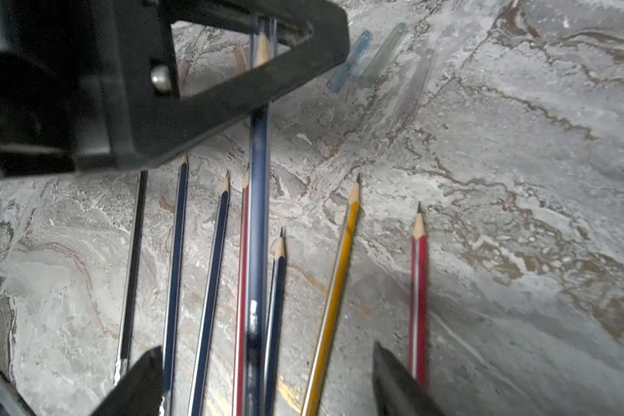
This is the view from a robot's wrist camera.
Question: In order to align with the red pencil seen at column 419, row 237, should the arm translate left or right? Use a full sentence.
Answer: The red pencil seen at column 419, row 237 is positioned to the gripper's right.

Question: Estimate how much forward motion is left before the fingertips draw level with the red pencil seen at column 419, row 237. Use a full sentence.
Answer: Measured along the approach axis, the fingertips are short of the red pencil seen at column 419, row 237 by 7.8 cm.

